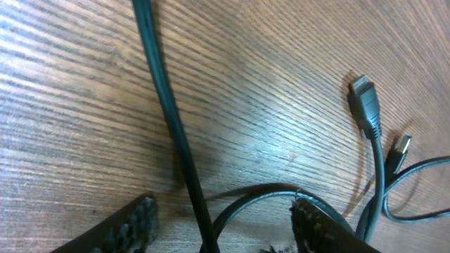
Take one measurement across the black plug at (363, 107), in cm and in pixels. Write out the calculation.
Real span ~ 1.7 cm
Edges: (351, 111), (378, 104)
Span in pixels = sqrt((378 - 351)**2 + (111 - 104)**2) = 28 px
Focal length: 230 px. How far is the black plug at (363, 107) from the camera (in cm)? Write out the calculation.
Depth = focal length * real span / span in pixels = 230 * 1.7 / 28 = 14.0 cm
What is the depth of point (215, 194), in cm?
11.3
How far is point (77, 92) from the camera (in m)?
0.075
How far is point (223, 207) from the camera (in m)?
0.118
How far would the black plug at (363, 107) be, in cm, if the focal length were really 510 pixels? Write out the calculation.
Depth = focal length * real span / span in pixels = 510 * 1.7 / 28 = 31.0 cm
